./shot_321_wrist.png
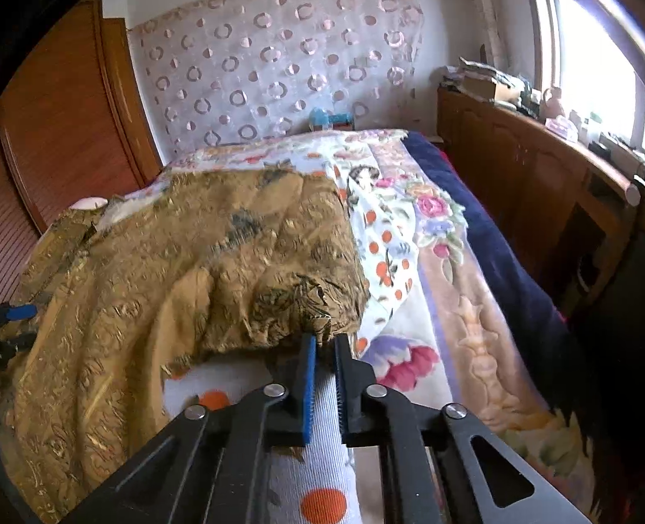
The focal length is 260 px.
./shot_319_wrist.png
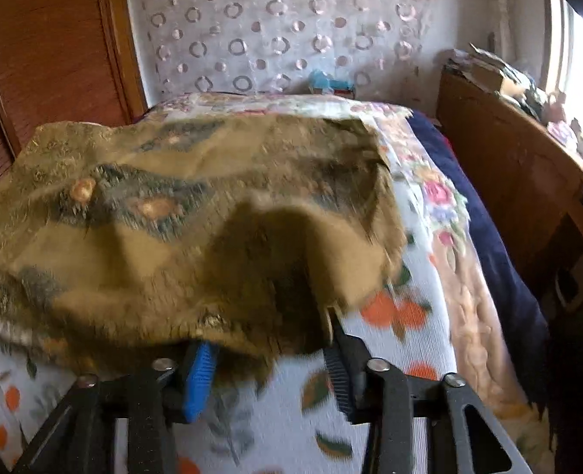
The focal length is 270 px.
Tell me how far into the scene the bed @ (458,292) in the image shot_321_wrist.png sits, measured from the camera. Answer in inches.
Around 18.6 inches.

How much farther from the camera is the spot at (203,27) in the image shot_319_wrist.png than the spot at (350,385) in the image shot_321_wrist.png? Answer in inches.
54.3 inches.

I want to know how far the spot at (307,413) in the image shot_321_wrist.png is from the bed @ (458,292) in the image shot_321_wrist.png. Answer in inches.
Around 19.5 inches.

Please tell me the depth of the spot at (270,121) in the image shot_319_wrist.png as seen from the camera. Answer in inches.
Around 12.3 inches.

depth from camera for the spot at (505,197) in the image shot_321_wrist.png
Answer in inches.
Around 42.8 inches.

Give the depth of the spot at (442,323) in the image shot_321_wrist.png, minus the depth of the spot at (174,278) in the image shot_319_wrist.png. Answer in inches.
10.9 inches.

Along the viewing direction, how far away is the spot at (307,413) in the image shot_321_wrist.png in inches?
Around 2.8 inches.

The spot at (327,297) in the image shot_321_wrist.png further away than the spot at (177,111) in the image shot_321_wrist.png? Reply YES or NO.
NO.

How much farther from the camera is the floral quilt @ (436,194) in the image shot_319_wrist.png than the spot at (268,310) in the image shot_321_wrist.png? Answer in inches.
21.0 inches.

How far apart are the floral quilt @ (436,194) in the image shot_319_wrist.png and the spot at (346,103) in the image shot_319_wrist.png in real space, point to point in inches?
Around 29.4 inches.

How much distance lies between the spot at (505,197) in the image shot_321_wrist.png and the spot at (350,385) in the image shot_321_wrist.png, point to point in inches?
Around 56.9 inches.

